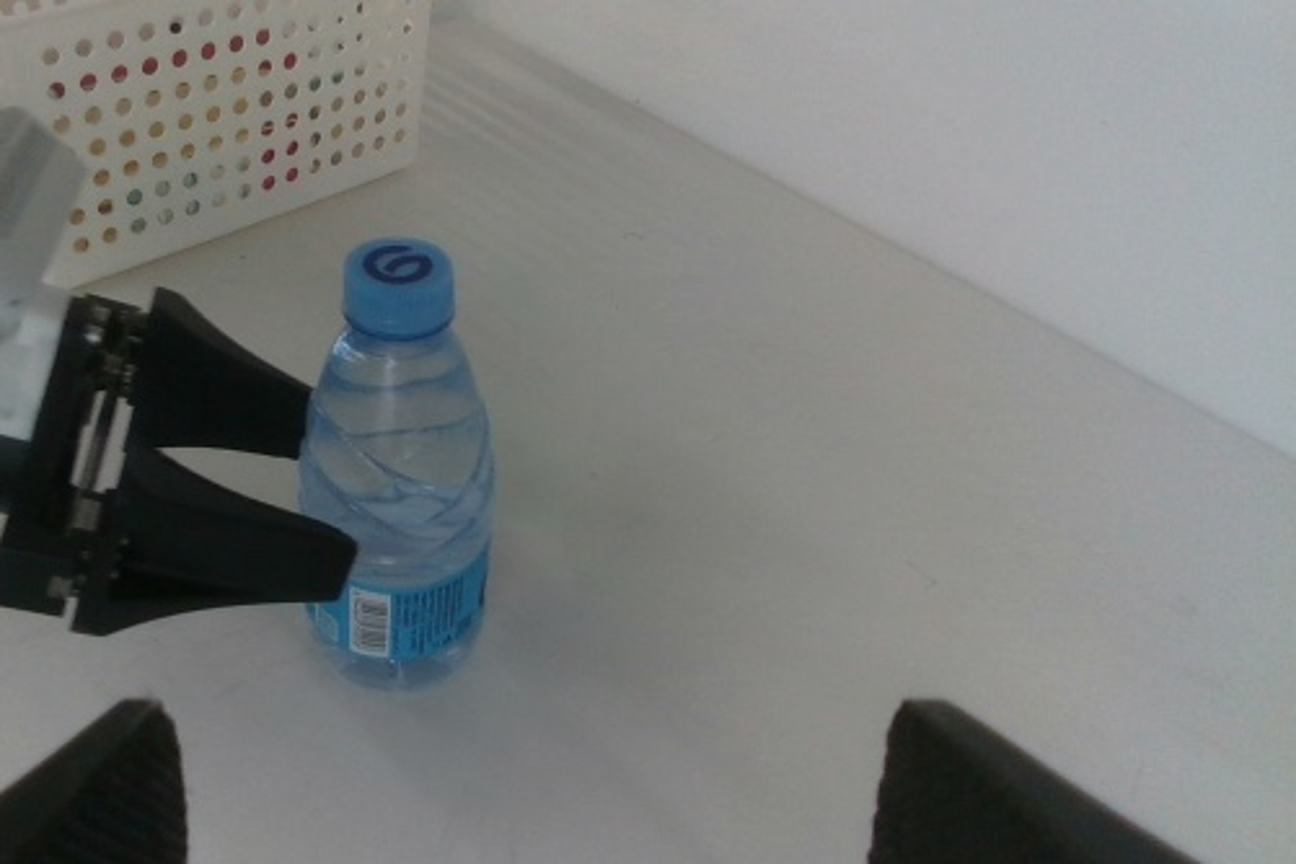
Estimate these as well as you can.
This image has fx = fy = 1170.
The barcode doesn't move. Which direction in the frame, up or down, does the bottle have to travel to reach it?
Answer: Down.
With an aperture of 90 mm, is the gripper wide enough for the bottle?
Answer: Yes.
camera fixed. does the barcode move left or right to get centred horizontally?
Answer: Right.
